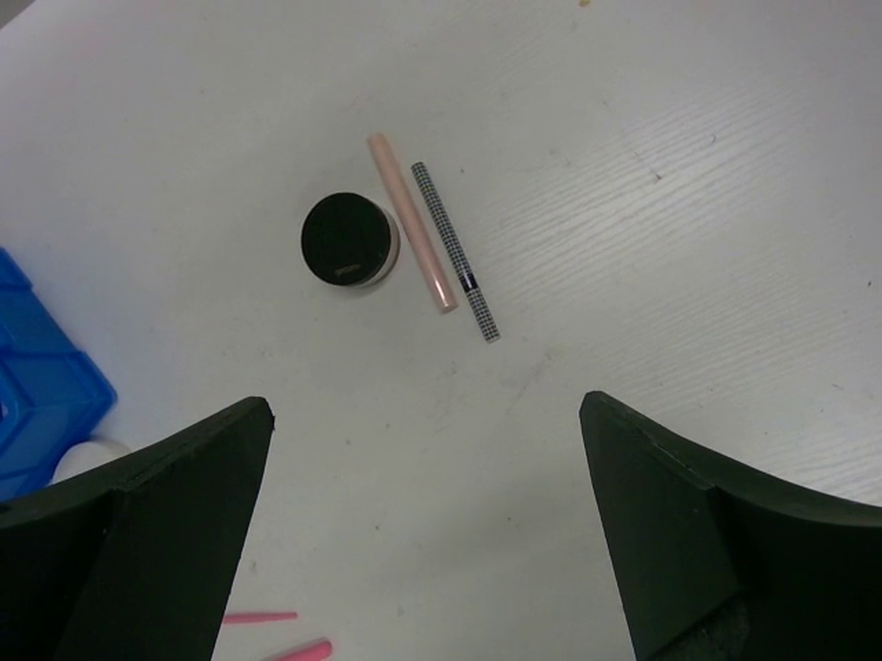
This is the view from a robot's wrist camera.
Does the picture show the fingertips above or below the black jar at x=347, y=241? In the picture, the fingertips are below the black jar at x=347, y=241.
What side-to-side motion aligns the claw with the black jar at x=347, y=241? 5.6 cm to the left, approximately.
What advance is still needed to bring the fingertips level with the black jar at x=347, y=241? 19.3 cm in the pointing direction.
